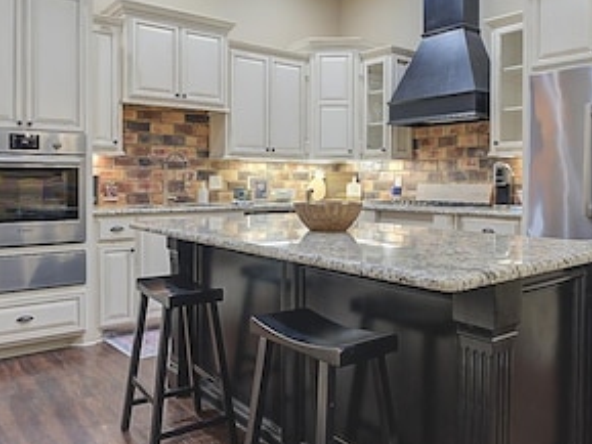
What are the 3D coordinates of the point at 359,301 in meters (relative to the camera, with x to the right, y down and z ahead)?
(0.23, 0.28, 2.06)

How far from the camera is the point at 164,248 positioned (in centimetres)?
461

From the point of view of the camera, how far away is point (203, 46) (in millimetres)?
4962

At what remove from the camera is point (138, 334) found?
2.79 metres

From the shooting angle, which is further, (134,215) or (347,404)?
(134,215)

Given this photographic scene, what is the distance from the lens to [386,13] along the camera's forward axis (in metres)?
5.75

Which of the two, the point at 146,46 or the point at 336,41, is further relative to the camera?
the point at 336,41

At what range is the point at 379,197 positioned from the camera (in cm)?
592

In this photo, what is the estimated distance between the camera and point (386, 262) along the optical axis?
1.66 m

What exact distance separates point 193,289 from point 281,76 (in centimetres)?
328

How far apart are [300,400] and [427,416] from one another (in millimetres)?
670

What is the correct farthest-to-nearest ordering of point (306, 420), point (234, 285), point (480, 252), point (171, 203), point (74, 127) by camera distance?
point (171, 203)
point (74, 127)
point (234, 285)
point (306, 420)
point (480, 252)

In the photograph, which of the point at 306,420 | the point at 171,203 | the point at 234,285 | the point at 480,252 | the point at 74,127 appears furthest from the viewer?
the point at 171,203

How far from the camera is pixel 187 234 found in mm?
2554

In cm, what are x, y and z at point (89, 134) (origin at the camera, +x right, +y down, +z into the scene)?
(-141, -62, 412)

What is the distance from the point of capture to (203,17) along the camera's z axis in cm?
489

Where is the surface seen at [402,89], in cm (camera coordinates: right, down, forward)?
(97, -121, 514)

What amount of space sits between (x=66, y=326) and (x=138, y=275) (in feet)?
2.07

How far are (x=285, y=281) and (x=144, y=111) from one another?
3216 millimetres

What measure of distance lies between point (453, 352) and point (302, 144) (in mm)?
4129

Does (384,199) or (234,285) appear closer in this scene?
(234,285)

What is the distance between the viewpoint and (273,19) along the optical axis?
19.0ft

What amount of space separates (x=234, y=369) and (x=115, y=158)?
2.82 metres
